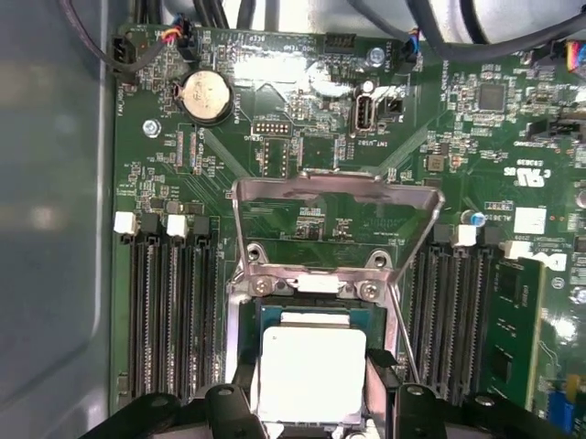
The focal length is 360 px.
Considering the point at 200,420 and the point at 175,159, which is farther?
the point at 175,159

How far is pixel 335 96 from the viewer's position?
6.18 inches

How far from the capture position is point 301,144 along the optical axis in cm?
15.8

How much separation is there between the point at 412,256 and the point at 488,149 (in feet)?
0.190

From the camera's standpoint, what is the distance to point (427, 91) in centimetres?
15.7

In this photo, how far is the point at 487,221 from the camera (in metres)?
0.162

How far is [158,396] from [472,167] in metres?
0.150

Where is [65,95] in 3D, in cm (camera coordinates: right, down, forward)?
(-7.9, -4.6, 12.6)

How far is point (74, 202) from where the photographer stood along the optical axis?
0.136 meters

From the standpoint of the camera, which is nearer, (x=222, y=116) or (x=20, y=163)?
(x=20, y=163)

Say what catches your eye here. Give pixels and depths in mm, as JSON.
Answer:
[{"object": "cpu", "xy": [313, 370], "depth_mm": 147}, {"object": "motherboard socket", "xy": [246, 327], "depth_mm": 161}]

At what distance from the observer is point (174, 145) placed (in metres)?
0.157

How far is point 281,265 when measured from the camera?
6.13 inches

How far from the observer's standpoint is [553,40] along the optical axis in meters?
0.147

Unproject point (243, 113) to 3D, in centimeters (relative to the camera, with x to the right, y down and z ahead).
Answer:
(-2.1, -4.8, 15.7)

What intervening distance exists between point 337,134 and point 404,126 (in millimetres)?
30

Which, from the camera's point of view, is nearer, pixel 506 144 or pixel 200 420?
pixel 200 420

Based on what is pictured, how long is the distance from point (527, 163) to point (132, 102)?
176mm
